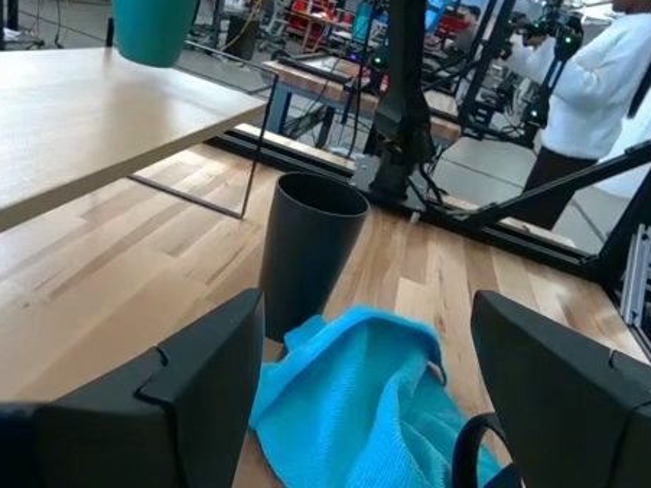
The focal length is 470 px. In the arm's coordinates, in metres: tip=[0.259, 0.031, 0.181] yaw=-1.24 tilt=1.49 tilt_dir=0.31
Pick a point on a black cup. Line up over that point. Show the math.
Black cup: pixel (300, 207)
Spot straight below the gripper: below the image
Error right in the image: about -0.017 m
Error up in the image: about 0.235 m
Image right, in the arm's axes = (cos(yaw), sin(yaw)) = (cos(-1.24), sin(-1.24)) = (0.325, -0.946)
Image up, in the arm's axes = (-sin(yaw), cos(yaw)) = (0.946, 0.325)
Move = error right * image right + error up * image up = -0.017 * (0.325, -0.946) + 0.235 * (0.946, 0.325) = (0.217, 0.092) m
New position = tip + move = (0.259, 0.031) + (0.217, 0.092) = (0.476, 0.123) m
Distance to move = sqrt(0.217^2 + 0.092^2) = 0.236 m
Lined up already (within 0.02 m)? 0.236 >= 0.02, so no
